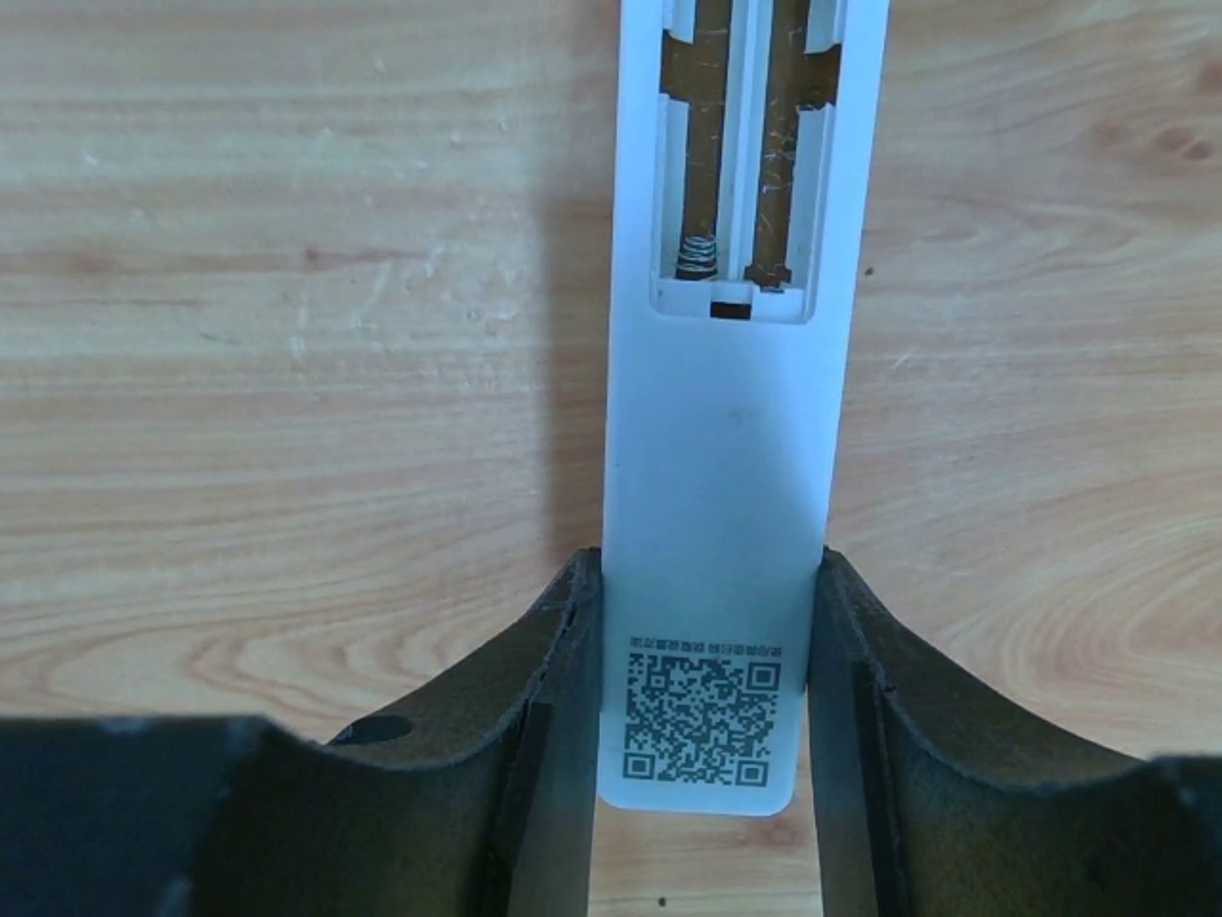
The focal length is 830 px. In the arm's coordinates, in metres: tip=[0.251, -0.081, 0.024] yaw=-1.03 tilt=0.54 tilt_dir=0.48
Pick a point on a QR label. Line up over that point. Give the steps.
QR label: at (701, 698)
Where the gripper would land: (711, 562)
Gap right in the picture ≈ -0.002 m
Gap up in the picture ≈ -0.015 m
Picture right, in the arm's axes = (cos(yaw), sin(yaw)) = (cos(-1.03), sin(-1.03)) = (0.515, -0.857)
Picture up, in the arm's axes = (-sin(yaw), cos(yaw)) = (0.857, 0.515)
Move = gap right × picture right + gap up × picture up = -0.002 × (0.515, -0.857) + (-0.015) × (0.857, 0.515) = (-0.014, -0.006) m
Target = tip + move = (0.251, -0.081) + (-0.014, -0.006) = (0.237, -0.087) m
Length of the move = √((-0.014)² + (-0.006)²) = 0.015 m
Already lined up (within 0.02 m)? 0.015 < 0.02, so yes
